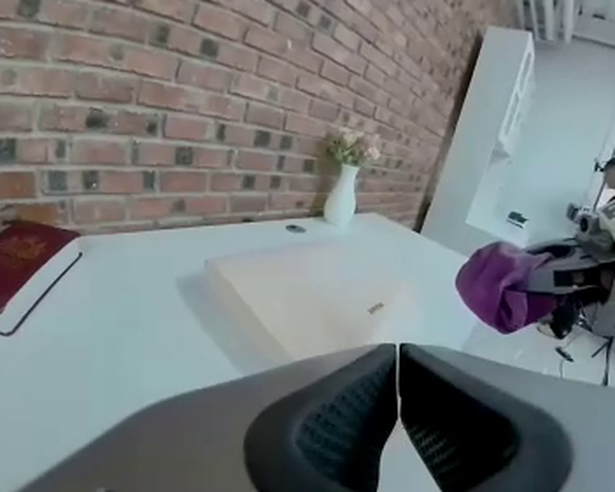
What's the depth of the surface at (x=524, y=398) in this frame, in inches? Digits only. 2.0
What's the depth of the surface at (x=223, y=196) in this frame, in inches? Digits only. 28.2
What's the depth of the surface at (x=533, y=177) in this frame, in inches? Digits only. 72.1
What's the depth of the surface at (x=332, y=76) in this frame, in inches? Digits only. 28.4
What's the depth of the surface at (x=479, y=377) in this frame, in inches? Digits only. 2.7
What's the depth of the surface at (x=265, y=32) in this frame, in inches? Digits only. 21.7
